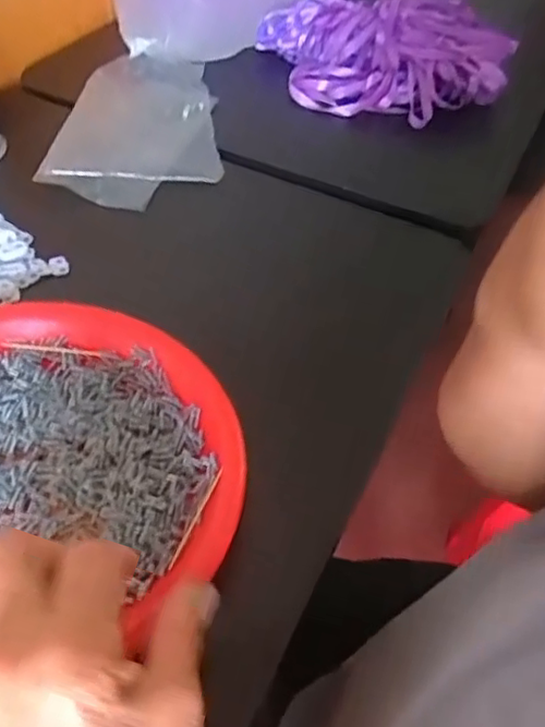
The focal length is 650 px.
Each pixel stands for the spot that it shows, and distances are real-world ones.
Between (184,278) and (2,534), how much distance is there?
11.69 inches

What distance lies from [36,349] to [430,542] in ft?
3.248

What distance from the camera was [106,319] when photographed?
41.1 cm

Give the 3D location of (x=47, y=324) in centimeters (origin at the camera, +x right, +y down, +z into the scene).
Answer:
(-14.1, -2.4, 40.9)

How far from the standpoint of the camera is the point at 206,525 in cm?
33.4

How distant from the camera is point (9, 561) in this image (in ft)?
0.767

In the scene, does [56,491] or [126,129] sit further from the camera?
[126,129]

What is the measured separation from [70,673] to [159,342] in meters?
0.235

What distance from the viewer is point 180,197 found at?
55.9cm

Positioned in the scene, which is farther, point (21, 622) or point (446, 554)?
point (446, 554)

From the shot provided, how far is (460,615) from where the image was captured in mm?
317

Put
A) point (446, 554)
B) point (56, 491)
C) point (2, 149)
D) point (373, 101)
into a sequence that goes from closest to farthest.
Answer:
point (56, 491) → point (2, 149) → point (373, 101) → point (446, 554)

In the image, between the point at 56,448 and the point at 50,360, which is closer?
the point at 56,448

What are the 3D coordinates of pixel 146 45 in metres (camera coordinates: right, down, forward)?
(-0.126, -0.319, 0.663)

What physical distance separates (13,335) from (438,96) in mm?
495

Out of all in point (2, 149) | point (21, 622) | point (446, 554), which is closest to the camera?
point (21, 622)

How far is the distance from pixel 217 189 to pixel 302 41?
0.884 feet

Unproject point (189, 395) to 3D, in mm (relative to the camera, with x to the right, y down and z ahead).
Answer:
(-50, 19, 392)

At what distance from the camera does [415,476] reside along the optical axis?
1199 mm

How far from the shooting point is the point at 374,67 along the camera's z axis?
702 mm

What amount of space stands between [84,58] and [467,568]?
24.45 inches

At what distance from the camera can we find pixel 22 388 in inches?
15.22

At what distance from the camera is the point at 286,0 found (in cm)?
75.5
